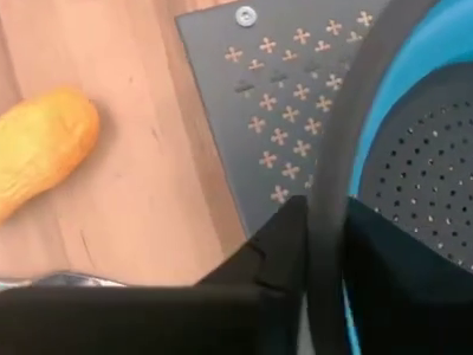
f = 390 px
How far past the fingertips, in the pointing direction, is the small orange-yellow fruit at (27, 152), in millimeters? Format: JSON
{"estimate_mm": 138}
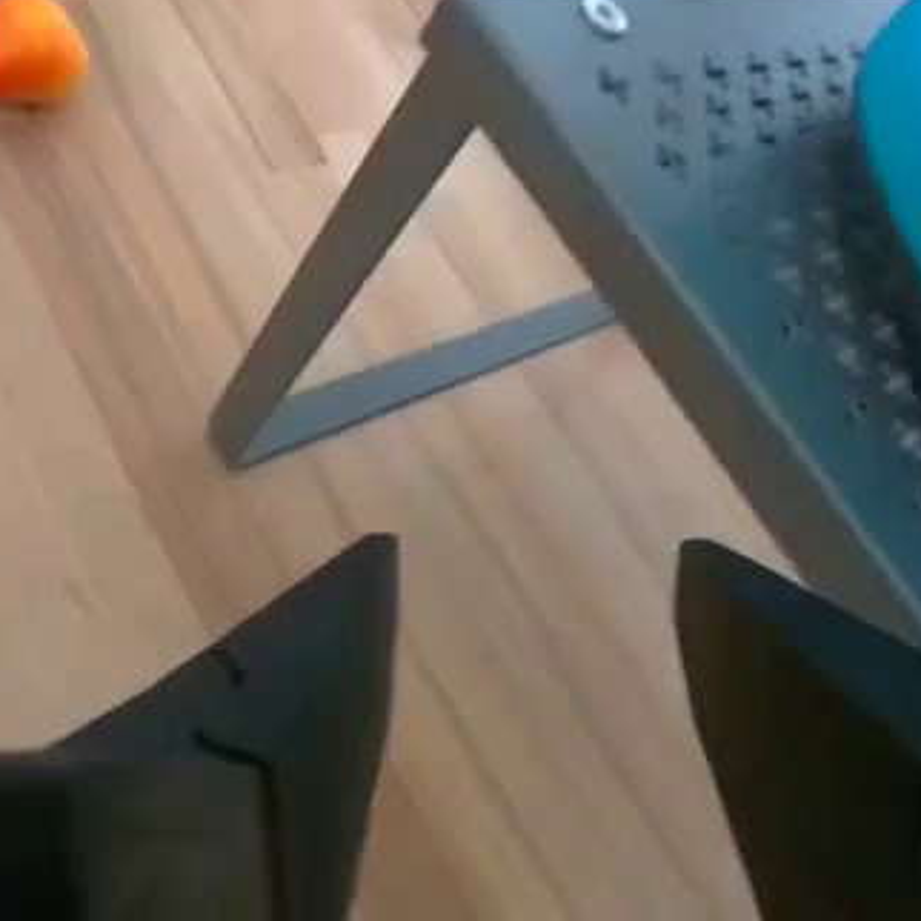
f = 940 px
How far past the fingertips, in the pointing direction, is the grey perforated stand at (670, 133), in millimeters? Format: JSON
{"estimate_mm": 60}
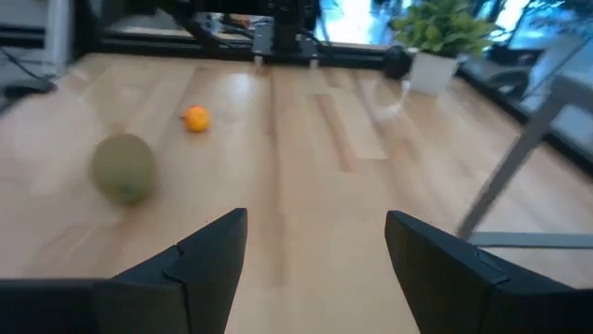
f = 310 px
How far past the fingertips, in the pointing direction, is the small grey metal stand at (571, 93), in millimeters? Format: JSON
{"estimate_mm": 82}
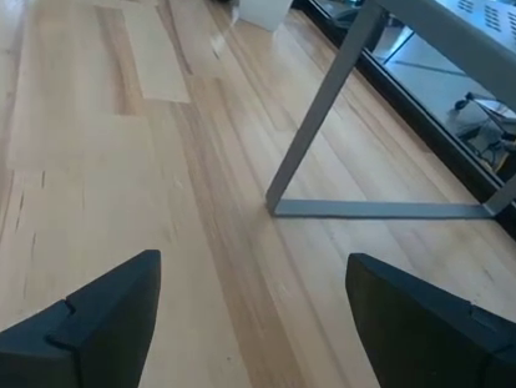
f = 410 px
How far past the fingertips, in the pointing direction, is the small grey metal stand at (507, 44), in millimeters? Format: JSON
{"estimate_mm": 46}
